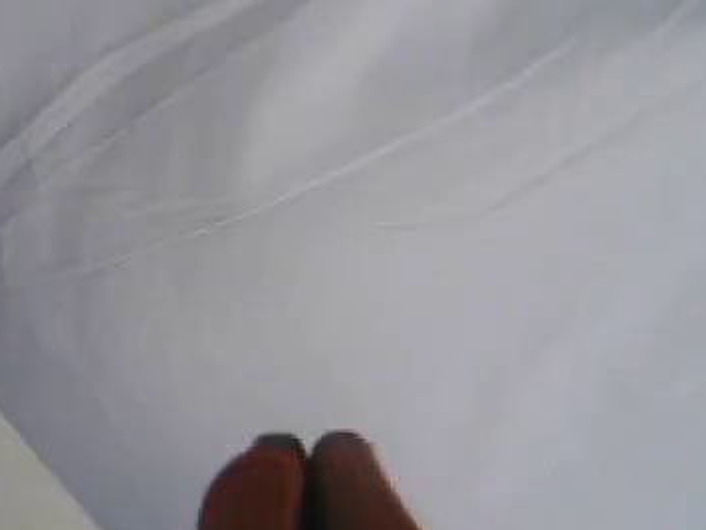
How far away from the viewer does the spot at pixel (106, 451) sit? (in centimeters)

71.2 cm

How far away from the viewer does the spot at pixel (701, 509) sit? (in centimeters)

71.9 cm

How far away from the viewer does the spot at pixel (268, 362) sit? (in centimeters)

69.1 cm

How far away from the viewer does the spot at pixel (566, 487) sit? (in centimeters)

71.5 cm

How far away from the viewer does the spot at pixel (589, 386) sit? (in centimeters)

69.5 cm

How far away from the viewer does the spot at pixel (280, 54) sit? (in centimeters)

63.4 cm

